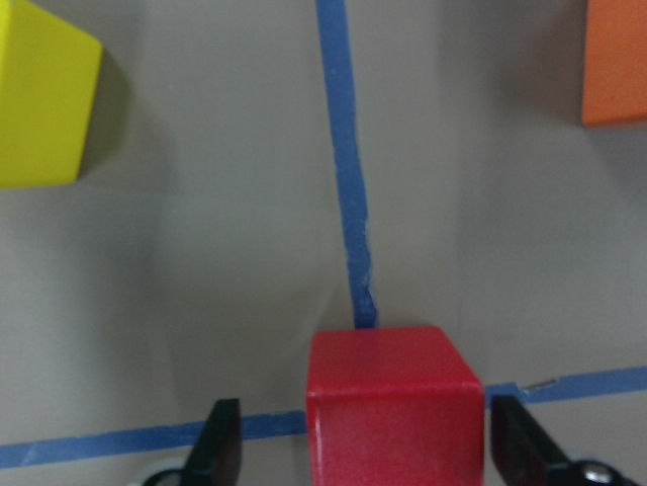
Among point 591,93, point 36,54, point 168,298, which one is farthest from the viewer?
point 168,298

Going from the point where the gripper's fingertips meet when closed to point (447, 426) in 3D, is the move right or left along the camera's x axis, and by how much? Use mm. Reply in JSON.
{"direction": "right", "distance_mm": 22}

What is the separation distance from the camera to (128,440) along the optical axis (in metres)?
0.186

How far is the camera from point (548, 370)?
0.180 meters

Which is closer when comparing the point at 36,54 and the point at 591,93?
the point at 36,54

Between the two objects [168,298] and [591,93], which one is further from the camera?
[168,298]

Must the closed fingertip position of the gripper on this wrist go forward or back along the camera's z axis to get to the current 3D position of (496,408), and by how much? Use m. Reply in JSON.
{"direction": "back", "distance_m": 0.018}

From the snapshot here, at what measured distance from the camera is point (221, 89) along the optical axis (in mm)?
163

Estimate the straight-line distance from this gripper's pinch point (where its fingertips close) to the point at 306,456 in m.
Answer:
0.043

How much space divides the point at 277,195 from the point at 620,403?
0.155 m

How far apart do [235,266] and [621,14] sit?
0.147m

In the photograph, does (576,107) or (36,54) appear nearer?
(36,54)

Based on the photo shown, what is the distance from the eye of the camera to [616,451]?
185 mm

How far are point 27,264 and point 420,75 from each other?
158mm

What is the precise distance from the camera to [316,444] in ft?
0.438

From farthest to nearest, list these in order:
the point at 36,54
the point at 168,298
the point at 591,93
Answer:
1. the point at 168,298
2. the point at 591,93
3. the point at 36,54

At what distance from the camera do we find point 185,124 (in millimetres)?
165

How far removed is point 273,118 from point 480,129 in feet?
0.239

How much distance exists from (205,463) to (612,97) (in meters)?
0.156

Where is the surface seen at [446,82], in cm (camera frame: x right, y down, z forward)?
(4.2, -5.6, 16.2)

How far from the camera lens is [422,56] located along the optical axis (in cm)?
16.1

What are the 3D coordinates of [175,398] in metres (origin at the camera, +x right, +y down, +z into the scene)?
(-0.059, 0.060, 0.183)

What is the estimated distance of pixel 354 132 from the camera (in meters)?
0.166

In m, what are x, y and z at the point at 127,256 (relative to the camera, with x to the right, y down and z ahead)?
(-0.073, 0.004, 0.174)

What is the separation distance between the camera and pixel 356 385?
5.24 inches

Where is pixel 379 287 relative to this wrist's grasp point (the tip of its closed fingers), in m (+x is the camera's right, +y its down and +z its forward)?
(0.008, -0.042, 0.015)
